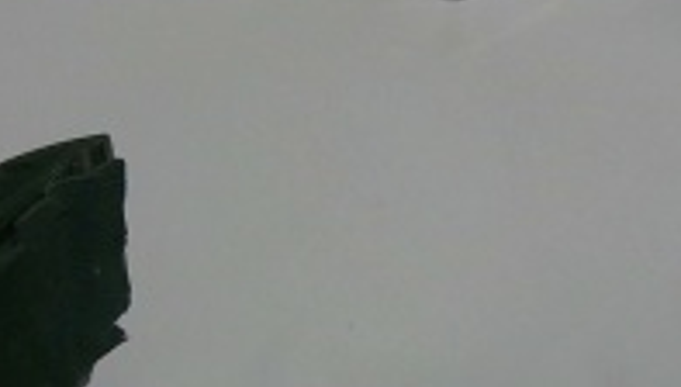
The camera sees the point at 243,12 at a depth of 40.5 centimetres.
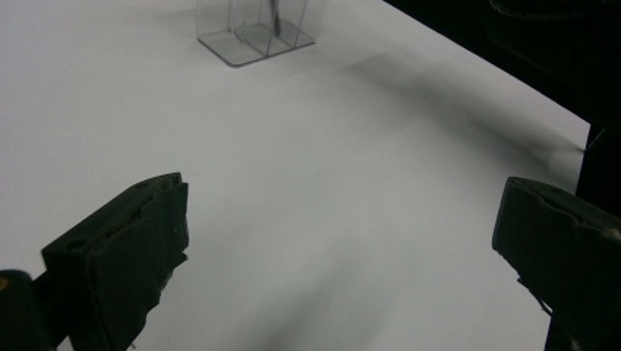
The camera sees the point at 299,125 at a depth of 26.9 centimetres.
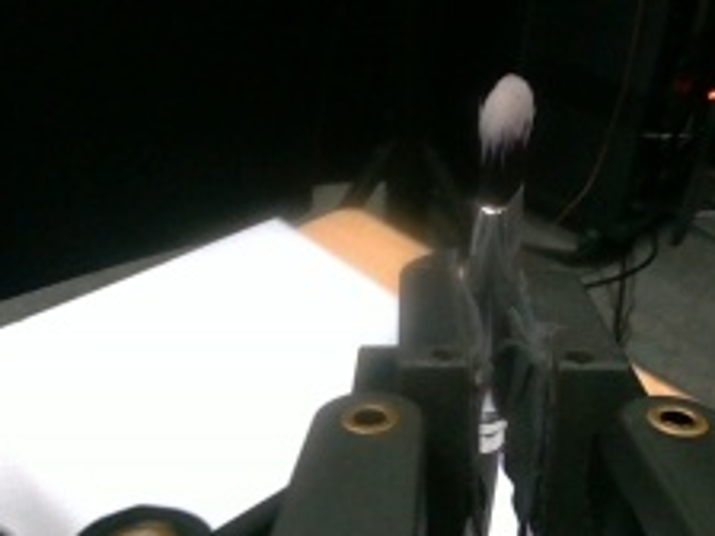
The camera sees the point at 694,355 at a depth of 145.4 centimetres.
